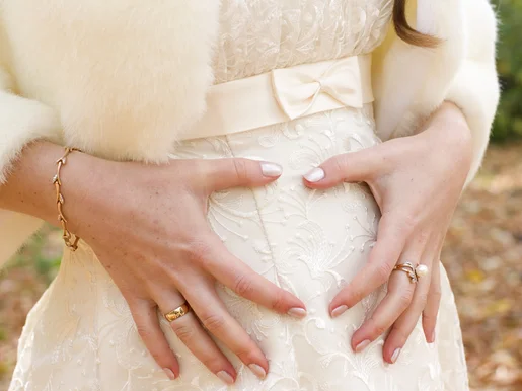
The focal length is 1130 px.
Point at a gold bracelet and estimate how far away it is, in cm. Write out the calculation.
Location: (61, 202)
Edge pixels: (65, 148), (72, 250)
Apparent span = √((72 − 65)² + (250 − 148)²) = 102 px
True span ≈ 6.6 cm
Distance = focal length × true span ÷ apparent span = 1130 × 6.6 ÷ 102 = 73.1 cm
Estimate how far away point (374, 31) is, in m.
0.80
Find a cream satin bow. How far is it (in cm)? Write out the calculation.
Location: (316, 85)
Edge pixels: (274, 91), (360, 80)
Apparent span = √((360 − 274)² + (91 − 80)²) = 87 px
True span ≈ 5.9 cm
Distance = focal length × true span ÷ apparent span = 1130 × 5.9 ÷ 87 = 76.6 cm
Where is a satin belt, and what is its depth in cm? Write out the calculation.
Location: (284, 96)
Edge pixels: (180, 137), (369, 74)
Apparent span = √((369 − 180)² + (137 − 74)²) = 199 px
True span ≈ 13.1 cm
Distance = focal length × true span ÷ apparent span = 1130 × 13.1 ÷ 199 = 74.4 cm
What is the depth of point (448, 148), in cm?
78.7
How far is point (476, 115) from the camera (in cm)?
86.2
